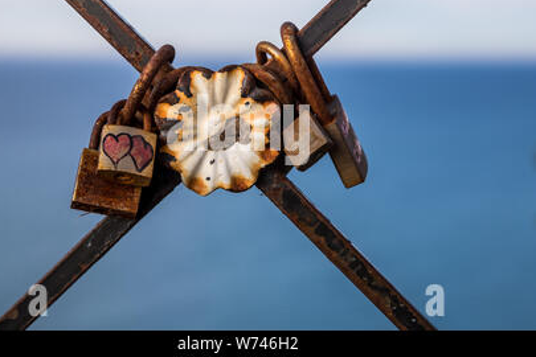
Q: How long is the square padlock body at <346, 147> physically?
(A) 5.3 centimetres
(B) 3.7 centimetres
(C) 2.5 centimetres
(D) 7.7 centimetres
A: (B)
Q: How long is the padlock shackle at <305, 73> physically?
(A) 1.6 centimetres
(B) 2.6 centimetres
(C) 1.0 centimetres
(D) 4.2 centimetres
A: (D)
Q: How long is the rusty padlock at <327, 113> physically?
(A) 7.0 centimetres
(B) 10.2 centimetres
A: (A)
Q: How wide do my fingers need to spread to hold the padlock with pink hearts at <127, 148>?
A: 2.2 centimetres.
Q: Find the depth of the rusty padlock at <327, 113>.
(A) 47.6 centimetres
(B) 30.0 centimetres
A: (A)
